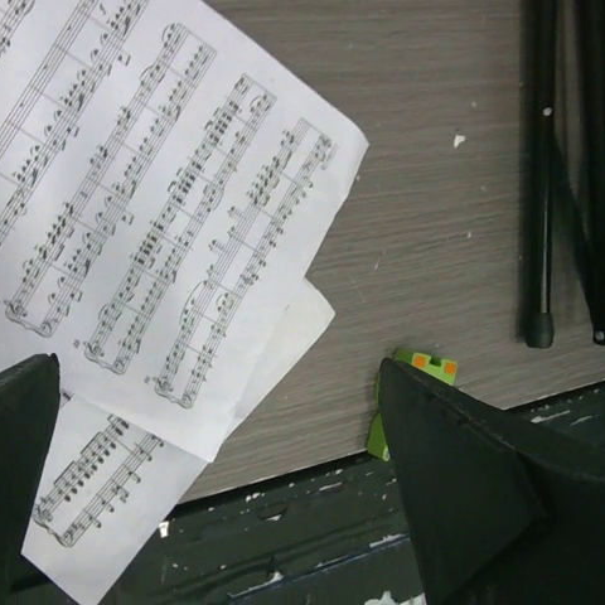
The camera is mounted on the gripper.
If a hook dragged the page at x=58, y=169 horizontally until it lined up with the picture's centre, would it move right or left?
right
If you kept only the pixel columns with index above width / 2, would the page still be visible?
no
